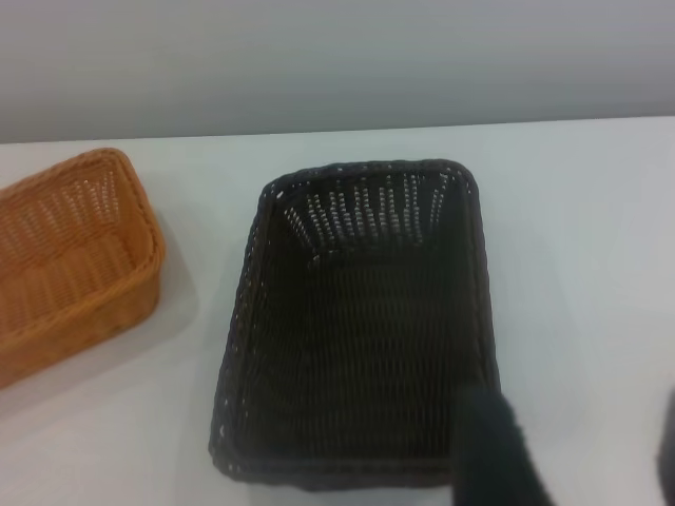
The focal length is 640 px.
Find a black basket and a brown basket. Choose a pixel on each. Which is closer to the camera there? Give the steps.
Black basket: pixel (363, 328), depth ≈ 55.4 cm
Brown basket: pixel (70, 253), depth ≈ 66.4 cm
Depths: 55.4 < 66.4
Closer to the camera: black basket
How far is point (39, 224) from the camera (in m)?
0.65
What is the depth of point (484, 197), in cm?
65.0
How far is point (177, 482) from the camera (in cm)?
50.2
